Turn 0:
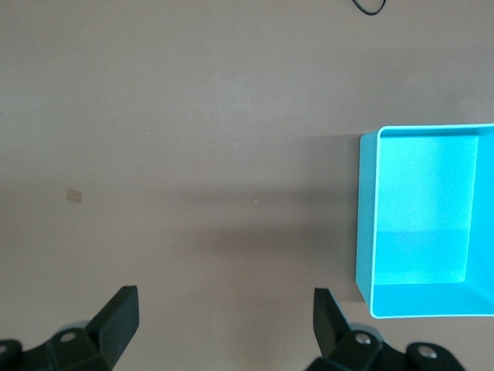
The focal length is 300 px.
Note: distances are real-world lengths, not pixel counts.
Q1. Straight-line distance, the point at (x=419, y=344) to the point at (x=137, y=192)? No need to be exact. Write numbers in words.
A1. fifty-five centimetres

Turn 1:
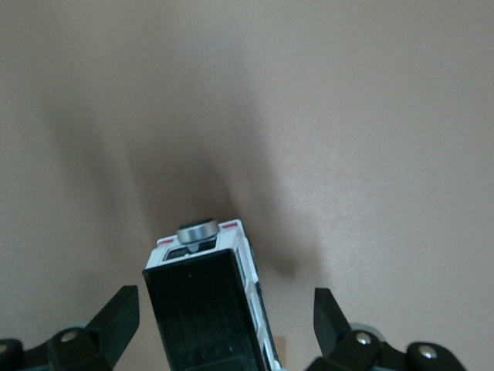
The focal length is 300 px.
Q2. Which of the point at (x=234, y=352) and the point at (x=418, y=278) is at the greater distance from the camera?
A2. the point at (x=418, y=278)

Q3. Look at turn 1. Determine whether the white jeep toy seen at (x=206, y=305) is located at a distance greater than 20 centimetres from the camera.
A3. nope

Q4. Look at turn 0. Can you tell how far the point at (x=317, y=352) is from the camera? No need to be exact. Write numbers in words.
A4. sixty-two centimetres

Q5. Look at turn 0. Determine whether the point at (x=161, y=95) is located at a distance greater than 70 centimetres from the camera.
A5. nope

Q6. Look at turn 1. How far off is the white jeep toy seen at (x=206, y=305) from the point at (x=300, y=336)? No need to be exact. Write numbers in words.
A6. nine centimetres

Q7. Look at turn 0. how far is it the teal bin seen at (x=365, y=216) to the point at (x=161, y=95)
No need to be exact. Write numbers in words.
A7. forty-three centimetres

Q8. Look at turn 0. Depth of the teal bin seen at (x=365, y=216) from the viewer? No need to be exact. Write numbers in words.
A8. fifty-three centimetres

